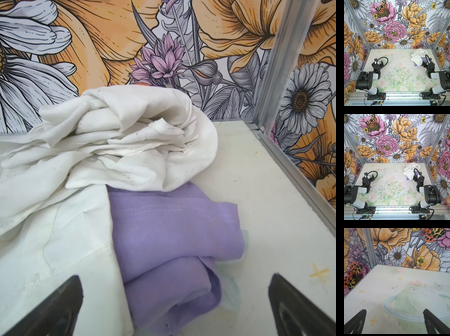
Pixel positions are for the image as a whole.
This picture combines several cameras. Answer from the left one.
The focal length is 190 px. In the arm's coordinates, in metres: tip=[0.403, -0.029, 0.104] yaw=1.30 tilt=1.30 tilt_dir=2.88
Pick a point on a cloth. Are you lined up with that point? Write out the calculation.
Cloth: pixel (173, 232)
Where the gripper would land if lowered vertically: (173, 322)
Error right in the image ≈ 0.000 m
Error up in the image ≈ 0.053 m
Image right, in the arm's axes = (cos(yaw), sin(yaw)) = (cos(1.30), sin(1.30)) = (0.267, 0.964)
Image up, in the arm's axes = (-sin(yaw), cos(yaw)) = (-0.964, 0.267)
Move = error right · image right + error up · image up = 0.000 · (0.267, 0.964) + 0.053 · (-0.964, 0.267) = (-0.051, 0.014) m
New position = tip + move = (0.403, -0.029) + (-0.051, 0.014) = (0.352, -0.015) m
Length of the move = √((-0.051)² + 0.014²) = 0.053 m
Lined up (within 0.02 m)? 0.053 ≥ 0.02, so no
